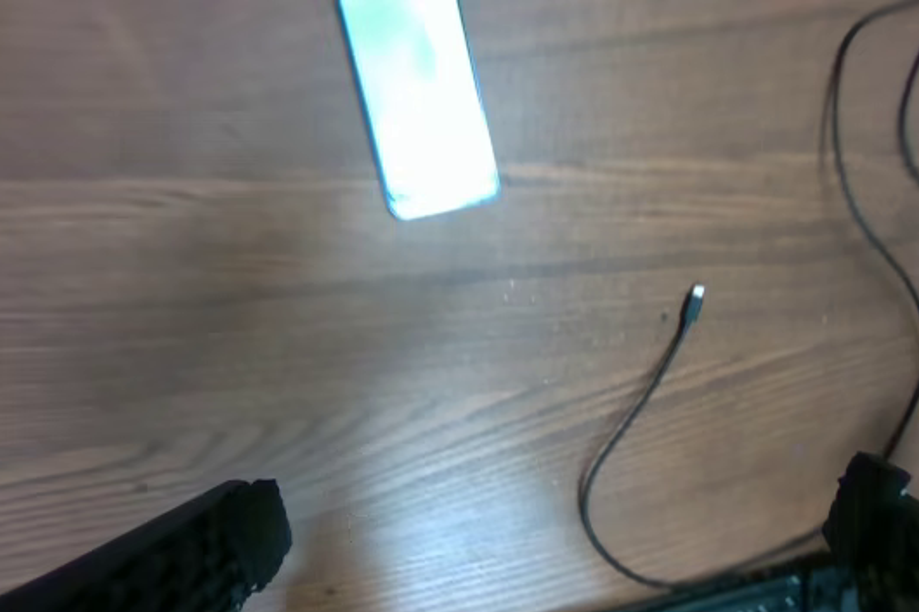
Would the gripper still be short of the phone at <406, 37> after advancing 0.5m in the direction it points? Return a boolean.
false
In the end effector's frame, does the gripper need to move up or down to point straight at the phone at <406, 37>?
up
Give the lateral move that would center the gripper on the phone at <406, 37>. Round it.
left 0.08m
